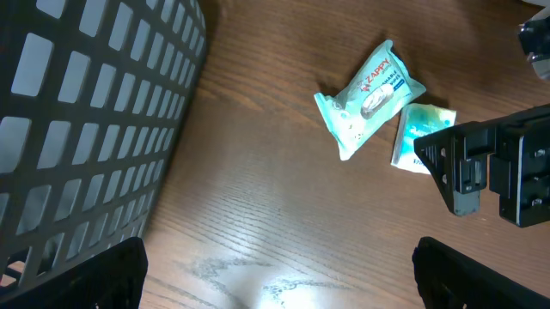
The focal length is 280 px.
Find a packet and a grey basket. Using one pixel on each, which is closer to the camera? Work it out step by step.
Packet: at (381, 90), depth ~ 29.8 cm
Grey basket: at (101, 57), depth ~ 15.7 cm
Compare the depths: 15.7 < 29.8
Closer to the camera: grey basket
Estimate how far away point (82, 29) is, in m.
0.14
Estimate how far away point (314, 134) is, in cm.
34.3
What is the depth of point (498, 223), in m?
0.33
